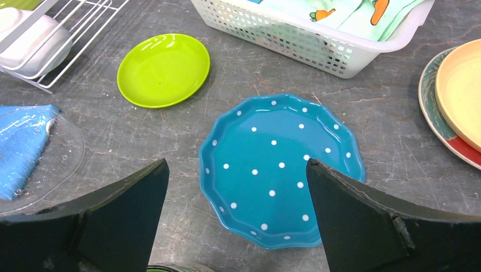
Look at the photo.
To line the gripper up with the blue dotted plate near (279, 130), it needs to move 5.6 cm to the right.
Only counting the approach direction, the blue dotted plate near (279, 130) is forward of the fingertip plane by 13.4 cm.
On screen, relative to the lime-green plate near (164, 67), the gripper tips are lower.
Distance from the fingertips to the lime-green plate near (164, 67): 31.1 cm.
